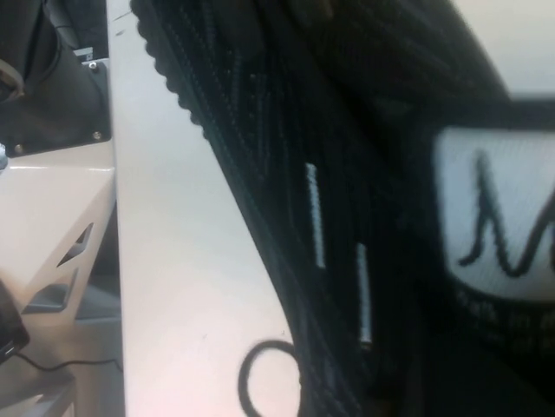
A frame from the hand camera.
What's the distance from my viewpoint to the spot at pixel (132, 118)? A rough figure will do. Spell it out. Forty-seven centimetres
Estimate the distance from the camera to the spot at pixel (59, 79). A rough figure will do. Spell it out. Forty centimetres
Estimate the distance from the camera to the spot at pixel (472, 27). A rough figure will do. Spell it out. Forty-six centimetres
